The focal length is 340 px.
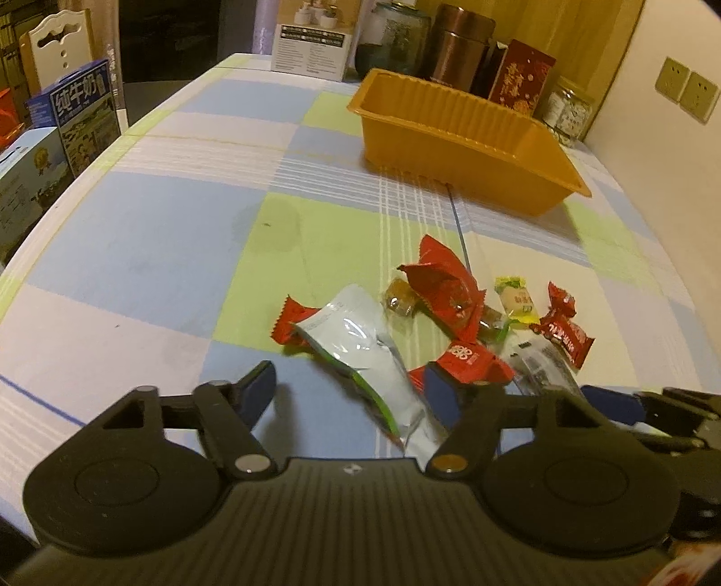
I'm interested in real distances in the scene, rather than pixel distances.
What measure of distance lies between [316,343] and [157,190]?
213 mm

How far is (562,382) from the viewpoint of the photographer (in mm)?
178

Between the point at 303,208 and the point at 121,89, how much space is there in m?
0.85

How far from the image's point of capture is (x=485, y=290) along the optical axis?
235mm

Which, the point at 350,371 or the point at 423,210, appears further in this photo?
the point at 423,210

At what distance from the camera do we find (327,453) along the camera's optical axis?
6.16 inches

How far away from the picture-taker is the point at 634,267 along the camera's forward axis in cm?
34.1

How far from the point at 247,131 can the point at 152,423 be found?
13.86 inches

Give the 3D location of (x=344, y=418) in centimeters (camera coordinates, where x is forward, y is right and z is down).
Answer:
(17.1, -0.4, 7.1)

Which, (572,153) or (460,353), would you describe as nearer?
(460,353)

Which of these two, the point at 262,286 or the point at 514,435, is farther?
the point at 262,286

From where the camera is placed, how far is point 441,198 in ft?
1.09

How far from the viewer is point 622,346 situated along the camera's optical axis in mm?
244

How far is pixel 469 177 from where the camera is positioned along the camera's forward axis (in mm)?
325

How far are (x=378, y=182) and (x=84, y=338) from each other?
288 millimetres

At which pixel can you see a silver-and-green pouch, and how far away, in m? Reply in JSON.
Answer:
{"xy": [361, 356], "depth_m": 0.164}

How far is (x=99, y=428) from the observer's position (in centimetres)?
6.1

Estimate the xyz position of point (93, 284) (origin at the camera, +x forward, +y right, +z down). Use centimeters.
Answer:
(18.4, -18.1, 0.0)
